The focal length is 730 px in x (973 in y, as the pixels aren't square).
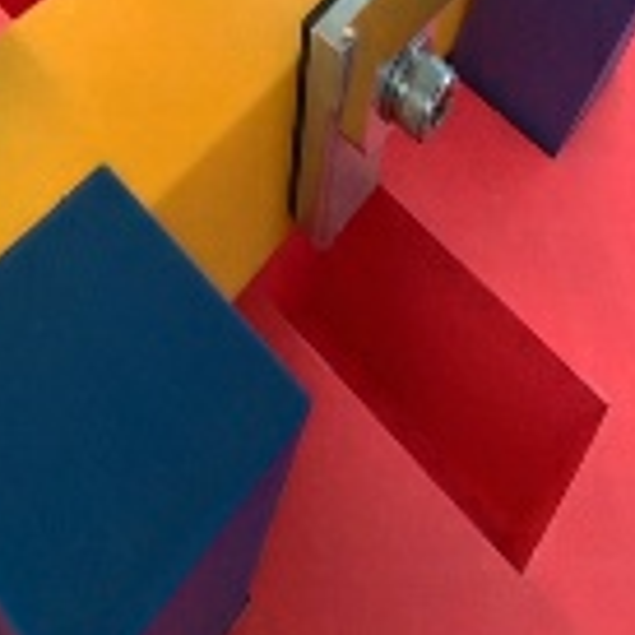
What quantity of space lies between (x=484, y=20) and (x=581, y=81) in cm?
2.3

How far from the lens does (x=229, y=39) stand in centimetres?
11.3

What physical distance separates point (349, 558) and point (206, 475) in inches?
2.44

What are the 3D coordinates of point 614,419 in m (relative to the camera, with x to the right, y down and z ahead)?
(0.055, 0.014, 0.145)

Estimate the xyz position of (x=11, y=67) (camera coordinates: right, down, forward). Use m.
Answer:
(-0.047, -0.029, 0.105)

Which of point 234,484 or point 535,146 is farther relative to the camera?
point 535,146

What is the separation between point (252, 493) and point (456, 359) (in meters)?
0.106

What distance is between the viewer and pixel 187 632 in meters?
0.079

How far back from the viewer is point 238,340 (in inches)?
2.83

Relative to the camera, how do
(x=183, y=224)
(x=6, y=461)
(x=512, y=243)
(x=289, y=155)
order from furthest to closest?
1. (x=512, y=243)
2. (x=289, y=155)
3. (x=183, y=224)
4. (x=6, y=461)

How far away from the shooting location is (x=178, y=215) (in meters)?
0.104

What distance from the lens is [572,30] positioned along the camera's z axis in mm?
154

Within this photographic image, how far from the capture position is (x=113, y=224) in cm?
7.5

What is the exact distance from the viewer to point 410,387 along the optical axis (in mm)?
182

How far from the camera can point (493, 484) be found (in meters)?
0.180

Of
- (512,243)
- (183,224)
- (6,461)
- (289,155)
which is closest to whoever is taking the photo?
(6,461)

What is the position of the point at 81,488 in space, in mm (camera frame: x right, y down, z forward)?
(-21, 11, 62)

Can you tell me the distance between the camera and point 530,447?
0.165m

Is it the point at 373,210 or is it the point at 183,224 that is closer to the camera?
the point at 183,224

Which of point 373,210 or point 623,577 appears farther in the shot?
point 373,210

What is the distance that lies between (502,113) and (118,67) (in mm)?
97

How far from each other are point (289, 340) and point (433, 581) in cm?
4.0

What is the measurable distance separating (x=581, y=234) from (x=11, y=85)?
0.118m
